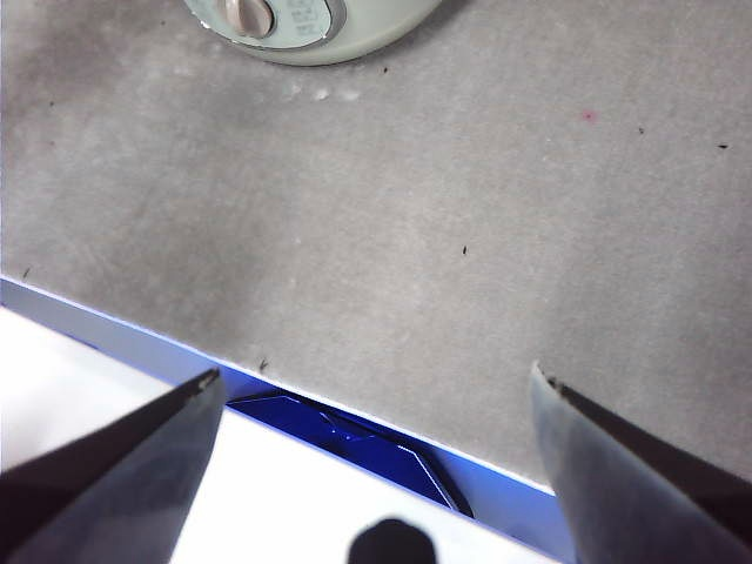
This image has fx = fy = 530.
To aim the TCP right at the pot @ column 311, row 26, is that up or down in the image?
up
Would you say the pot @ column 311, row 26 is left or right of the gripper?
left
Tell me the distance from the camera to the pot @ column 311, row 26. (Unit: centimetres) Digits only.
35.7
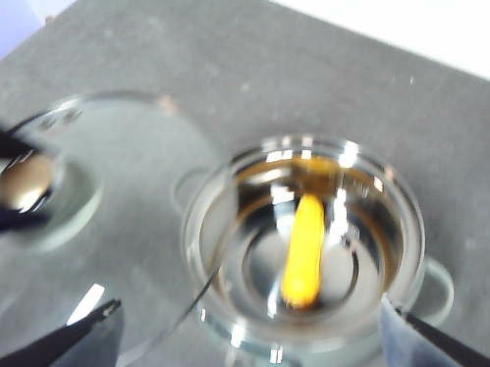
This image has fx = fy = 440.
Would you say the corn is left or right of the gripper?
right
Tell me the distance from the camera to the corn. (Unit: centimetres) Digits only.
47.3
